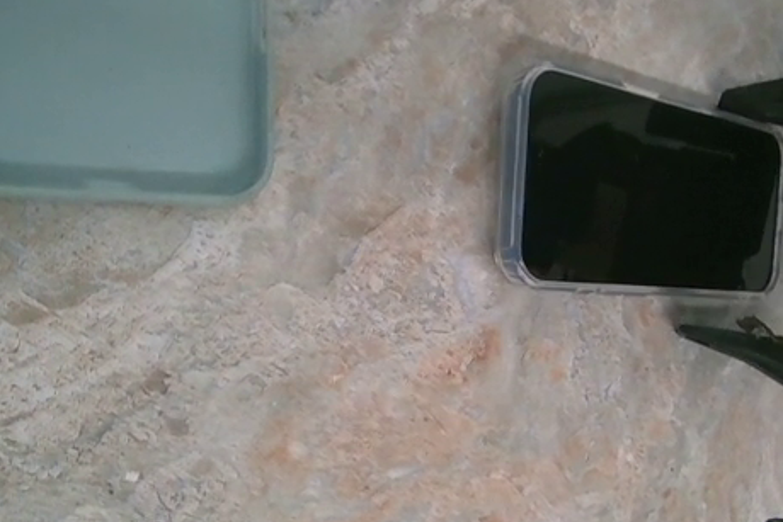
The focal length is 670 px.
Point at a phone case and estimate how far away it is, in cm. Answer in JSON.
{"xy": [514, 114], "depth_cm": 21.5}
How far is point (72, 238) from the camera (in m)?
0.162
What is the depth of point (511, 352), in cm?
23.5
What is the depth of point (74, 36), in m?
0.159
